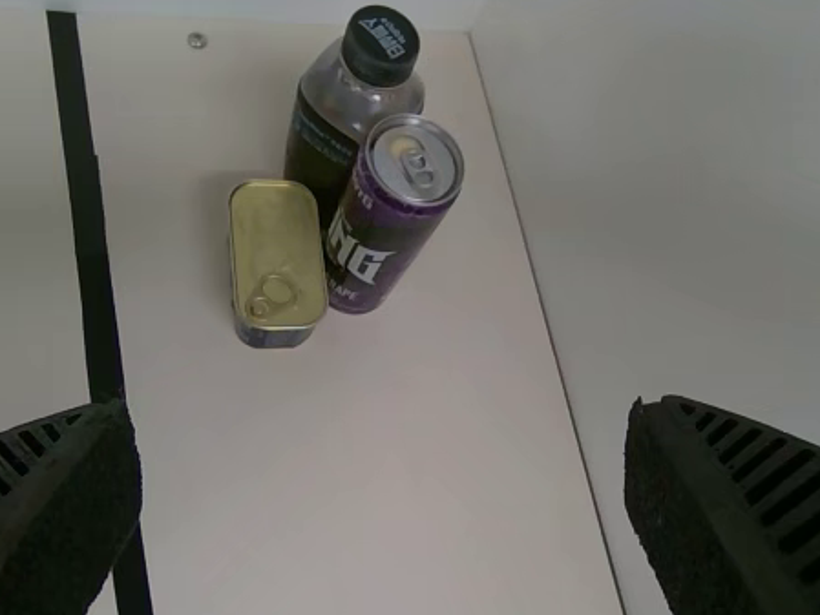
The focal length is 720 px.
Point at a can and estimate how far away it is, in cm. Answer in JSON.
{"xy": [410, 165], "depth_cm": 37.2}
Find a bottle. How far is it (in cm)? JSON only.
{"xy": [362, 81], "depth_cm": 38.4}
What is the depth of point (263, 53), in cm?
53.8
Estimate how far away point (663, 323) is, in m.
0.443
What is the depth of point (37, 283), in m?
0.438
